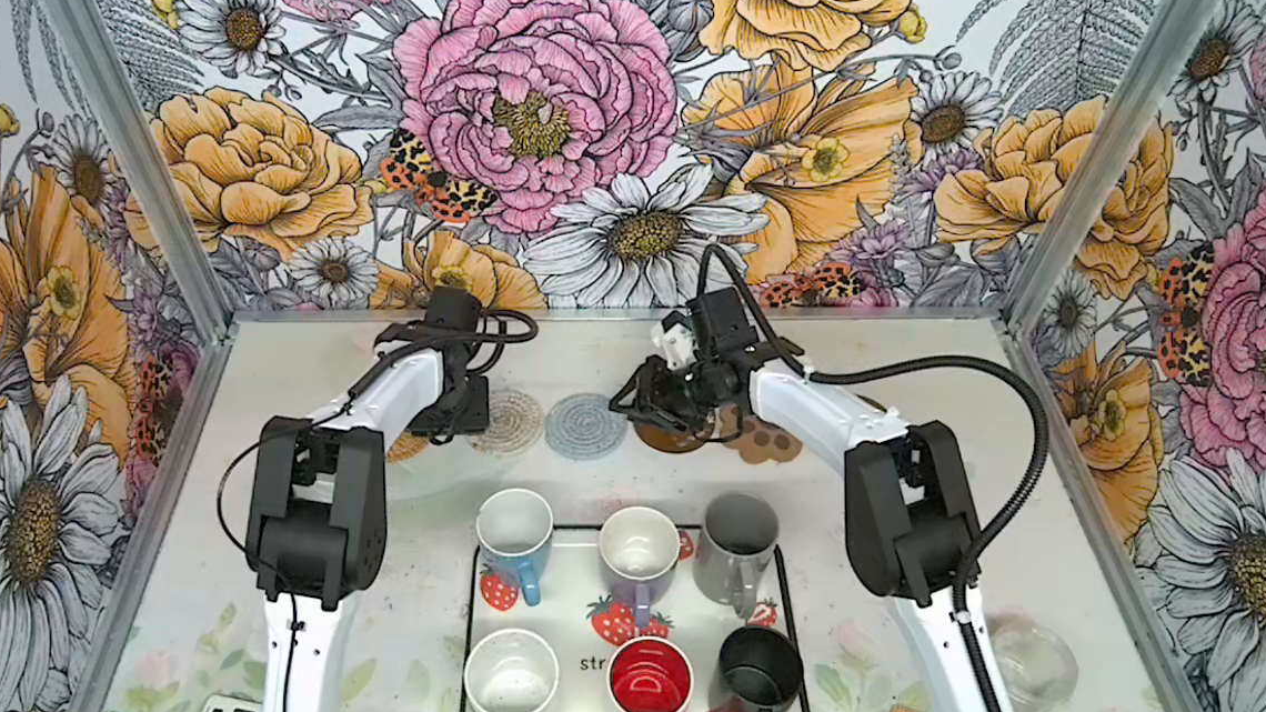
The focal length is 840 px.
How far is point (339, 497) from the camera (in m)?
0.637
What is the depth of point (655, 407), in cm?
99.1
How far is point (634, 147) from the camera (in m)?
1.077
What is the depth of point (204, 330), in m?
1.262
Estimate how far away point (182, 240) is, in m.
1.152
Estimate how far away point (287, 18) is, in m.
0.950
